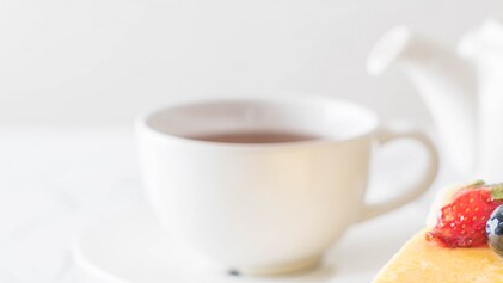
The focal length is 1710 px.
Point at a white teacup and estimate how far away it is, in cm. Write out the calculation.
Position in the image: (265, 176)
Endpoints: (143, 180), (435, 171)
Span in the image = √((435 − 143)² + (180 − 171)²) = 292 px
True span ≈ 10.6 cm
Depth = focal length × true span ÷ span in the image = 1710 × 10.6 ÷ 292 = 62.1 cm
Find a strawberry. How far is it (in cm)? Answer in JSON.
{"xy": [471, 214], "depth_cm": 53.8}
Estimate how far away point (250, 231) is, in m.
0.62
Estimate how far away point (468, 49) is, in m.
0.70
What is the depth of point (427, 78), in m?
0.70
